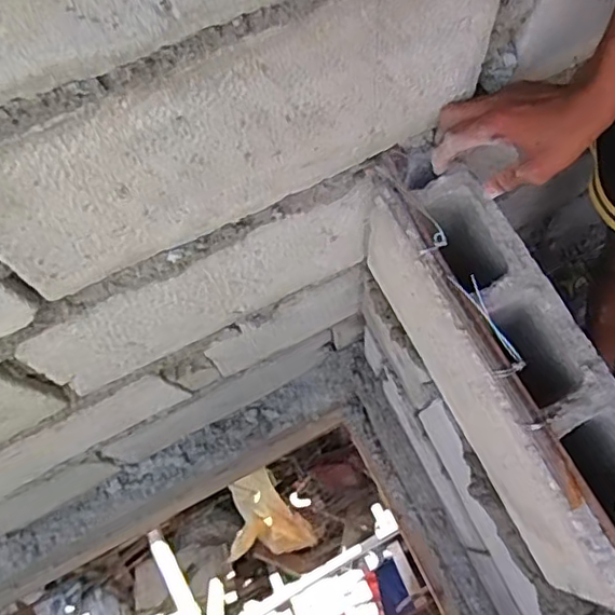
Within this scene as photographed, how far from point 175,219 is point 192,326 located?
0.795 ft

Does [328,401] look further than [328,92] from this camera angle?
Yes

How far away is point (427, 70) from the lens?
0.474 metres

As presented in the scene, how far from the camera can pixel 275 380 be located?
3.733ft

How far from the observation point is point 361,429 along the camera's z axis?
1251mm

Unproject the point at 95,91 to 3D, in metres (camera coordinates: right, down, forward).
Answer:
(-0.114, -0.117, 0.343)

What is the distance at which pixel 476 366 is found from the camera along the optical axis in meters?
0.531

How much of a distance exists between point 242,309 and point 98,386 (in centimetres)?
18.0

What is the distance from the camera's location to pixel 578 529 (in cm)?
48.3

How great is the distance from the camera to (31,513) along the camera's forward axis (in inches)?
44.43

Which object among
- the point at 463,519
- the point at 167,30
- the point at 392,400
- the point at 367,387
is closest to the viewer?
the point at 167,30

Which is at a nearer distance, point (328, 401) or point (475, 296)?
point (475, 296)

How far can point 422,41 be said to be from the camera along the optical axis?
438 millimetres

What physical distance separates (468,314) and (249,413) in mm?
713

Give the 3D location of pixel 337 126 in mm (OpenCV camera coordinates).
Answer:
(23, -141, 484)

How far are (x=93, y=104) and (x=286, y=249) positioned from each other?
0.320 m

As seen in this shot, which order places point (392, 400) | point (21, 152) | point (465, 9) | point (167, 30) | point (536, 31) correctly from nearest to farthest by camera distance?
1. point (167, 30)
2. point (21, 152)
3. point (465, 9)
4. point (536, 31)
5. point (392, 400)

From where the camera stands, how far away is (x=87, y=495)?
115.8 centimetres

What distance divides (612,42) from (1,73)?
39.5cm

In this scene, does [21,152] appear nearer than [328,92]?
Yes

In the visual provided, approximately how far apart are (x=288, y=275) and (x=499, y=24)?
358 millimetres

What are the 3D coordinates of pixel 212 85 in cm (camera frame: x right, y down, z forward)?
(-5.8, -13.5, 38.1)

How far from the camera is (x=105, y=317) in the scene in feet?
1.968
